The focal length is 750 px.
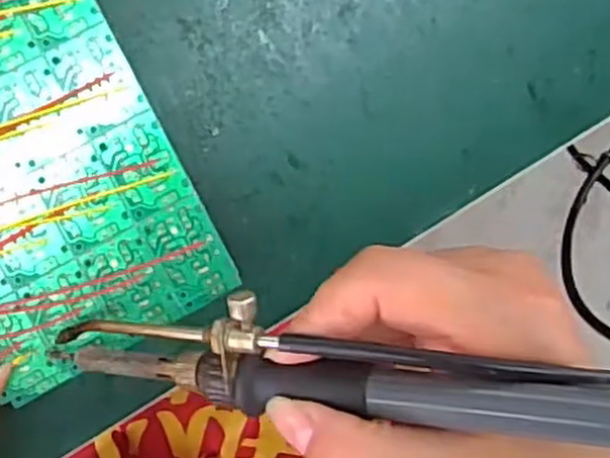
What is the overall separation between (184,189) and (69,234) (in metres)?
0.05

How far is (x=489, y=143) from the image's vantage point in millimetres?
372

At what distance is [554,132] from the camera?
15.00 inches

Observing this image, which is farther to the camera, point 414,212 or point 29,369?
point 414,212

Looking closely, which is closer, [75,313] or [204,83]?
[75,313]

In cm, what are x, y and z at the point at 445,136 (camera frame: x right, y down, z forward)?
(6.2, -4.2, 36.7)

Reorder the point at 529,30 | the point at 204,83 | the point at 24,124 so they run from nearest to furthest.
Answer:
the point at 24,124
the point at 204,83
the point at 529,30

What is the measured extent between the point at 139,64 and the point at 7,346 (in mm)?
136

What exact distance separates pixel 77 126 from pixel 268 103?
0.10 meters

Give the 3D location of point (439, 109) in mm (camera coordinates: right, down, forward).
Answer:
(60, -55, 368)

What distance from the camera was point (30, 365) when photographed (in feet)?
0.89

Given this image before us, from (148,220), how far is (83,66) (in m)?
0.06

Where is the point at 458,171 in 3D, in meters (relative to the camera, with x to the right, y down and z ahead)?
(0.068, -0.026, 0.368)

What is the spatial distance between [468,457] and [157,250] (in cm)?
13.4

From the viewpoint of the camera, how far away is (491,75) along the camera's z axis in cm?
37.3

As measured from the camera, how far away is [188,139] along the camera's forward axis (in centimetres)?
33.5

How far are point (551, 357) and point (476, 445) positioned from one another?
30mm

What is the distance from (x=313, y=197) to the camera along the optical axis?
0.35 meters

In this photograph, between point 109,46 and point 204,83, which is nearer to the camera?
point 109,46

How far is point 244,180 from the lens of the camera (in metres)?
0.34

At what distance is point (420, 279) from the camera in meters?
0.20

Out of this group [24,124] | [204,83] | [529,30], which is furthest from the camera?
[529,30]

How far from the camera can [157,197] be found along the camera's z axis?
27.9cm
